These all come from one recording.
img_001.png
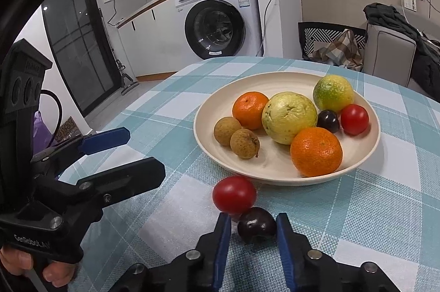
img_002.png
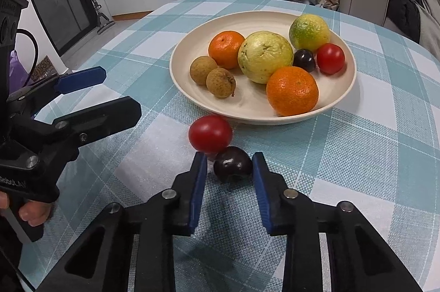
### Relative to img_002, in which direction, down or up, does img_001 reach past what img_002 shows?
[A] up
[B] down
[A] up

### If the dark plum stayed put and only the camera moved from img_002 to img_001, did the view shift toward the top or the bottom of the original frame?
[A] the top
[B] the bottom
[A] the top

